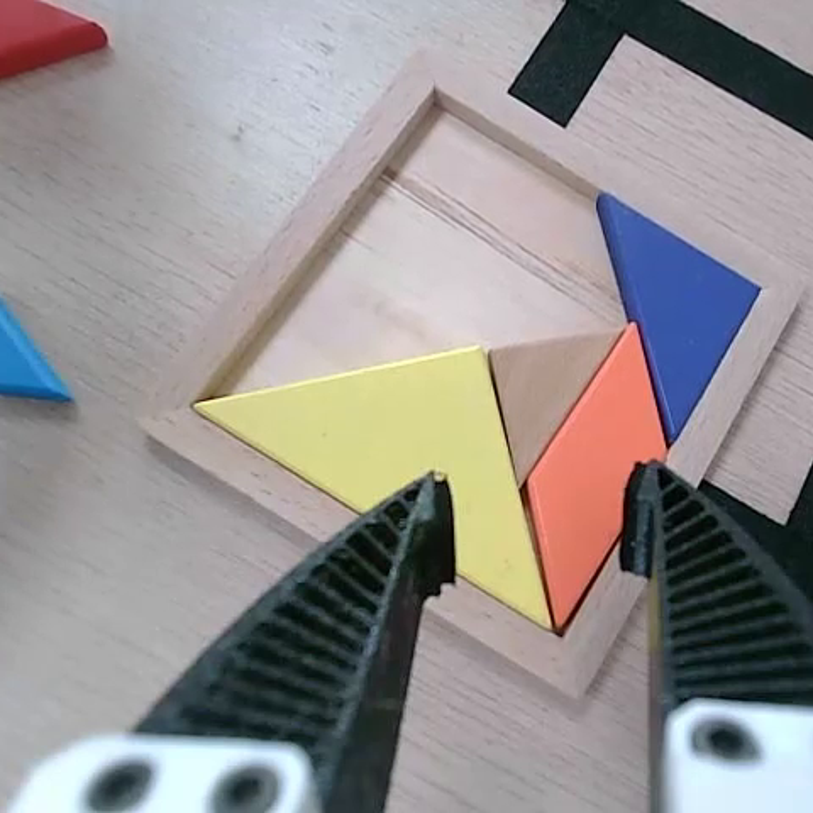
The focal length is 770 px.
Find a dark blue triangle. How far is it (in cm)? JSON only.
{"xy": [683, 305], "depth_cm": 19.7}
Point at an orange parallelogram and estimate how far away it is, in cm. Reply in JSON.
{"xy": [593, 476], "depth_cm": 18.4}
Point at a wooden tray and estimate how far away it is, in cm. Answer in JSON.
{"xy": [304, 254], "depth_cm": 19.0}
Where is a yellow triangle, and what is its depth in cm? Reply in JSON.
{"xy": [395, 444], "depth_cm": 18.1}
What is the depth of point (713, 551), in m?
0.105
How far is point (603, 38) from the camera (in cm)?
22.0
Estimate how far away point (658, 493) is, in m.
0.119
